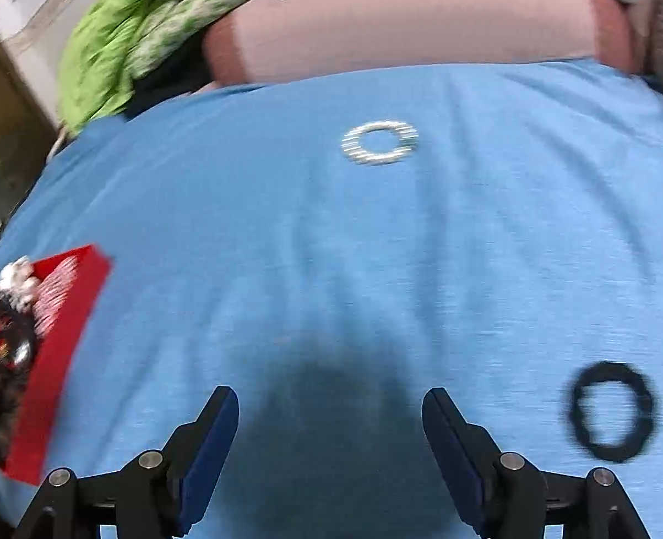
Input: Point (x=512, y=129) or point (x=473, y=194): which one is farther away from the camera?
Output: point (x=512, y=129)
Input: If I'm looking through this camera, how far away is point (x=507, y=349)? Give it in mm. Number only.
Output: 157
Input: How far is point (x=528, y=69) from me, looking through this camera? Give it in mm. Number only.
Output: 368
Input: Depth estimate for point (x=352, y=223), please. Give it in mm. Number only.
Output: 244
Input: Depth to point (x=445, y=495), please. Give it in mm. Number only.
Output: 120
Input: Estimate depth: point (x=347, y=161). Give it in mm. Number only.
Output: 297
Input: Distance of point (x=352, y=223) relative to point (x=507, y=349)? Give it in mm. Number only.
Output: 139
